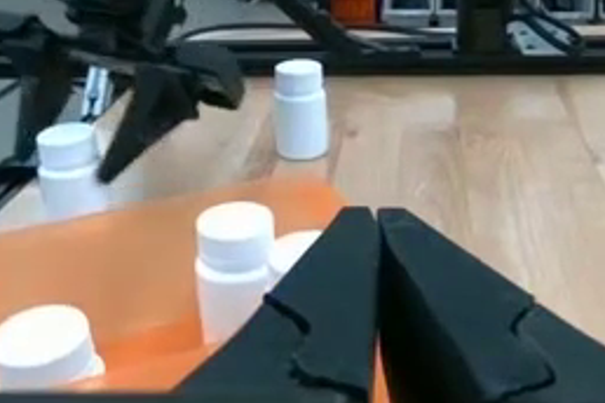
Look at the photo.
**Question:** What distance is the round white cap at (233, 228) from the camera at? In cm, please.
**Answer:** ~35.0 cm

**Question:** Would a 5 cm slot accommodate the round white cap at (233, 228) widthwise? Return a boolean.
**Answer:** true

